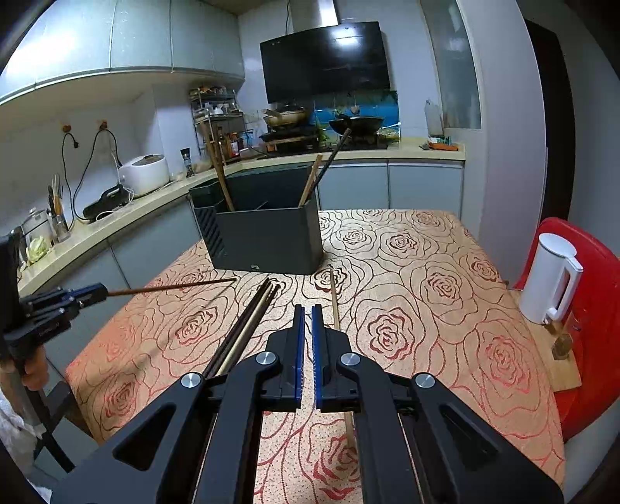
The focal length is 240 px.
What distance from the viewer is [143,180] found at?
0.977 metres

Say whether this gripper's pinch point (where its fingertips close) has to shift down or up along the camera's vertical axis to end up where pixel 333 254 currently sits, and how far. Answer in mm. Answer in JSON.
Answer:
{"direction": "up", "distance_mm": 37}

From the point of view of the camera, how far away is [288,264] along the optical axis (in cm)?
38.9

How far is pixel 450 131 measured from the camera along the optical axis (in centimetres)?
106.0

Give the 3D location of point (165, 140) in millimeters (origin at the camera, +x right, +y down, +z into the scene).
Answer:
(-860, -689, 1136)

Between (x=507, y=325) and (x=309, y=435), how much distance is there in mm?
266

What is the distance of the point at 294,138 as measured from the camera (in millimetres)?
1235

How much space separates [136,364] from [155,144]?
1395 mm

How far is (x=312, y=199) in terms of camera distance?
369 mm

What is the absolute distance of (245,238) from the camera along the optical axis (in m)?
0.387

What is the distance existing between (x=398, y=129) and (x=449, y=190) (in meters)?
0.679

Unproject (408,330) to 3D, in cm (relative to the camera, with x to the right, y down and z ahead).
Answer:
(11.8, 8.9, 25.3)

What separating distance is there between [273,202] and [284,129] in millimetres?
1137

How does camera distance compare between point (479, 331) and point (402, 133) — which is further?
point (402, 133)

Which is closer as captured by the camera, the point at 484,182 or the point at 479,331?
the point at 479,331

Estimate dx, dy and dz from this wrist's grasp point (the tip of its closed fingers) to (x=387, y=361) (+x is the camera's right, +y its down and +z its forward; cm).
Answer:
(8.2, 7.5, 9.2)

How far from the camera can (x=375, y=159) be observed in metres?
1.055

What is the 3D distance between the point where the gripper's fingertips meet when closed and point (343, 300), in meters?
0.198

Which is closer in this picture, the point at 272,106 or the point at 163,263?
the point at 163,263

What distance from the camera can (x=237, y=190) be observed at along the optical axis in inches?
15.46

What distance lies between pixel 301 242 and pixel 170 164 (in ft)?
4.205

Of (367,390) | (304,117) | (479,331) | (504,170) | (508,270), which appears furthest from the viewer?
(304,117)

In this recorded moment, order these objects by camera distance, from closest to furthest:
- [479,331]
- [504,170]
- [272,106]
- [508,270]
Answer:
1. [479,331]
2. [504,170]
3. [508,270]
4. [272,106]

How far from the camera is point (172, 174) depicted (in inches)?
47.96

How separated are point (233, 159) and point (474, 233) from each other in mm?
1497

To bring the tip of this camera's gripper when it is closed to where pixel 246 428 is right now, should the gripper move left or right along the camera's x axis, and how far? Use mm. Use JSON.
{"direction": "left", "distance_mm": 17}

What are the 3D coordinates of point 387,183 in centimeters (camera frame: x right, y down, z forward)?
(39.0, -34.5, 109.0)
